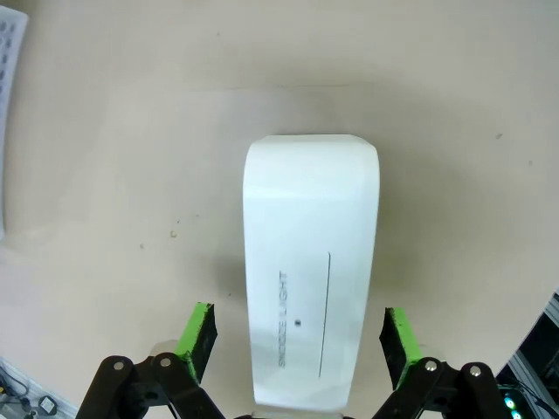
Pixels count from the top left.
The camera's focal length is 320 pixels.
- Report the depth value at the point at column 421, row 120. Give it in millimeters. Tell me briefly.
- The point at column 421, row 120 is at a depth of 144 millimeters.
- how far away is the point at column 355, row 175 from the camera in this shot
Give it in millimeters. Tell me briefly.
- From the lens, the point at column 355, row 175 is about 110 millimeters away.
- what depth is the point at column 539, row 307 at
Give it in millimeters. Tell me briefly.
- In this image, the depth of the point at column 539, row 307 is roughly 162 millimeters.
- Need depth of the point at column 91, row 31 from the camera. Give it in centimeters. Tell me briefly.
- From the lens, the point at column 91, row 31 is about 15.1 centimeters away.
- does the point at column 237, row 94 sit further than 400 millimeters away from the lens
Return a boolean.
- false
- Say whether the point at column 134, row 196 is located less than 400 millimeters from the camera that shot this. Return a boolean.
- true
